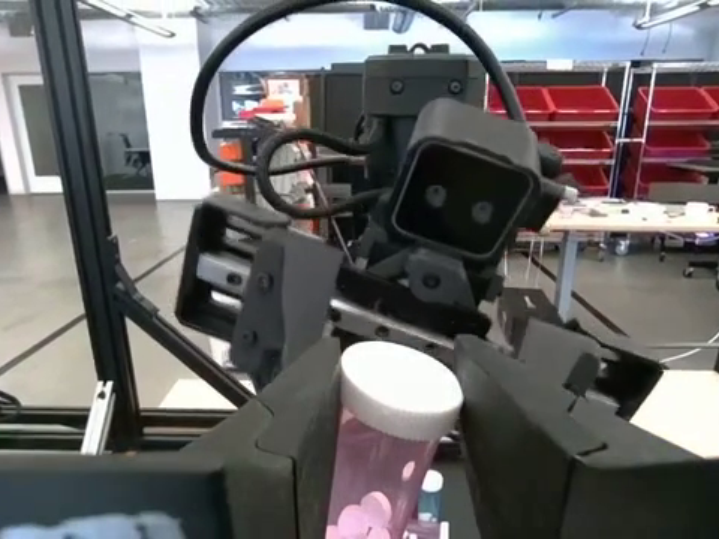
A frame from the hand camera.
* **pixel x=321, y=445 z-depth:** 0.07 m
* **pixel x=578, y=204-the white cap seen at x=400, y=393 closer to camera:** the white cap seen at x=400, y=393
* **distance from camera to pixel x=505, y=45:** 4.68 m
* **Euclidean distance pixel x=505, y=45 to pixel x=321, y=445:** 5.29 m
